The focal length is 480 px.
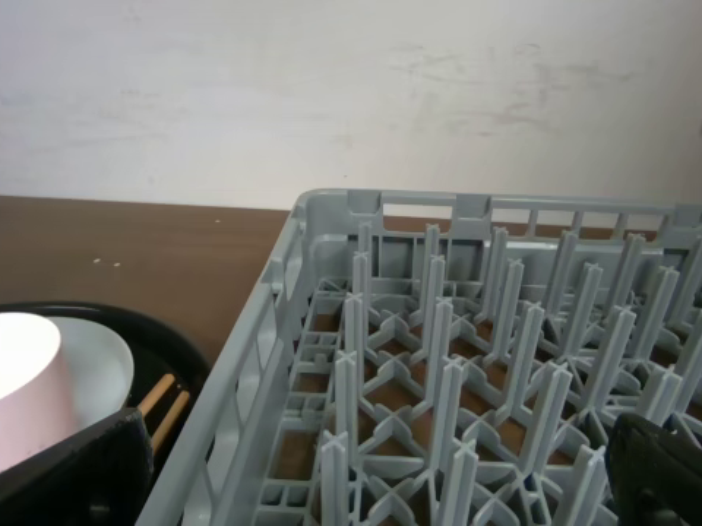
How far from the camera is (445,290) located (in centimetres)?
43.2

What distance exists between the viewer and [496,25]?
49.0 centimetres

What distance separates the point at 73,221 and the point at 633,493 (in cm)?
65.8

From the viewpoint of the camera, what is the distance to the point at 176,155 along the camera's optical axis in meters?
0.62

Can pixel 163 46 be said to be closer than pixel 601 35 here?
No

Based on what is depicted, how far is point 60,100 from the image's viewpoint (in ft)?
1.99

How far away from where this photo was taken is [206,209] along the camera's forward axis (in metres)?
0.63

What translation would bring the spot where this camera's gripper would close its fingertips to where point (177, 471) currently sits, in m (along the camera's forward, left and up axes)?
(0.078, 0.066, -0.041)

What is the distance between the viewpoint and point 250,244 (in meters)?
0.55

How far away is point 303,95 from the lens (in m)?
0.56

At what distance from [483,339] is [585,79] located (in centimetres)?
32.5

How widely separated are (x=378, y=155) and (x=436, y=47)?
13.8cm

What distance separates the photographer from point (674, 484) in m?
0.07

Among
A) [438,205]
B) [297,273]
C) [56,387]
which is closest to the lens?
[56,387]

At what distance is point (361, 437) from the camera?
294mm

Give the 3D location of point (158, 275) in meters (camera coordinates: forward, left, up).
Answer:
(0.487, 0.193, -0.013)

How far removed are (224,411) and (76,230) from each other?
1.541ft

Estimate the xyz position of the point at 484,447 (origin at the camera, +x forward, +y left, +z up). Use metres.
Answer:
(0.283, -0.081, -0.112)

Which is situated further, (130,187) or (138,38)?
(130,187)

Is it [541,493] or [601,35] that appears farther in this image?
[601,35]

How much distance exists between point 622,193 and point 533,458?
0.42m

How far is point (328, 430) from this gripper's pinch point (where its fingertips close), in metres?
0.22

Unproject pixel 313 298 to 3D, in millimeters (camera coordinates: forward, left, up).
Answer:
(407, 31, -30)

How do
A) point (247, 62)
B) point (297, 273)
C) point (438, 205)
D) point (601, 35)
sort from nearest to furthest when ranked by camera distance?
point (297, 273)
point (438, 205)
point (601, 35)
point (247, 62)

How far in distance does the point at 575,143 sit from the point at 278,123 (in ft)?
1.15

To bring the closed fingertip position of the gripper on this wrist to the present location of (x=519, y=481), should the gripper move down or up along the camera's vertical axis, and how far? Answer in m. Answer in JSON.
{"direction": "down", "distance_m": 0.087}

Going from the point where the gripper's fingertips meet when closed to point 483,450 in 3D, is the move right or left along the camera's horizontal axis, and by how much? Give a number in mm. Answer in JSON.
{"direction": "right", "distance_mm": 76}
